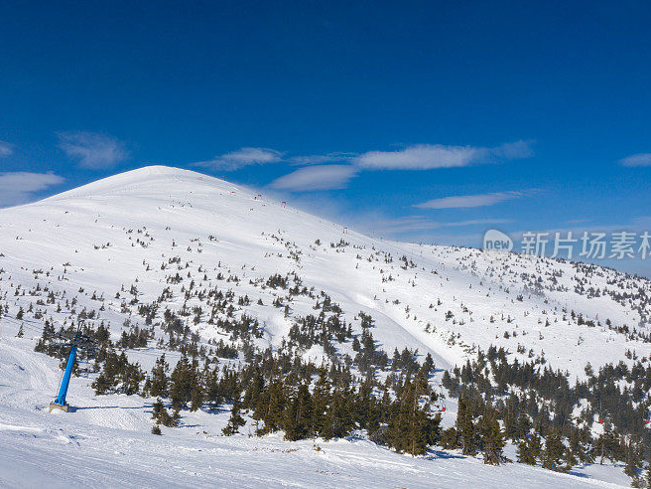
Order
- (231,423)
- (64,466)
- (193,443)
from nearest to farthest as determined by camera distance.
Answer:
1. (64,466)
2. (193,443)
3. (231,423)

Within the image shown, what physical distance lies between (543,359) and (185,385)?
5338cm

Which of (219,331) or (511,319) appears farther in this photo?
(511,319)

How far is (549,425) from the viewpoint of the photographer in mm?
45722

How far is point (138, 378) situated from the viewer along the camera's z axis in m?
28.9

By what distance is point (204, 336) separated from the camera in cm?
5436

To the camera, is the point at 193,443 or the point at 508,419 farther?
the point at 508,419

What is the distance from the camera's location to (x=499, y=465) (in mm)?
22601

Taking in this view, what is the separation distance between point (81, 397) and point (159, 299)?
126ft

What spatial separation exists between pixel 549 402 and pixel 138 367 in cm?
4970

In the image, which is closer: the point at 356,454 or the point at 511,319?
the point at 356,454

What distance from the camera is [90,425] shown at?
1607cm

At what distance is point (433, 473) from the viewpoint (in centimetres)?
1691

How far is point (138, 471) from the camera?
8240 millimetres

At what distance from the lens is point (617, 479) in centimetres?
3362

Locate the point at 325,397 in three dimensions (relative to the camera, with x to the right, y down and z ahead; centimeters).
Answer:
(-2, 922, 2331)

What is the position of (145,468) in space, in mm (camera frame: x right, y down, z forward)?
(-4242, 5272, 8873)

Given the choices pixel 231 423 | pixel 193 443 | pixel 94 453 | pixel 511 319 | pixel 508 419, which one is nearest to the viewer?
pixel 94 453

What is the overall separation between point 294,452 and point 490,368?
4819cm

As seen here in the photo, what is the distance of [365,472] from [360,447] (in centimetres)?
599

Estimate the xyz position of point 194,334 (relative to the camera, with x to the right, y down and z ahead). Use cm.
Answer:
(-1835, 1257, 5287)

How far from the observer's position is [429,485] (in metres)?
14.2

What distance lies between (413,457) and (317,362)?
32.2 metres
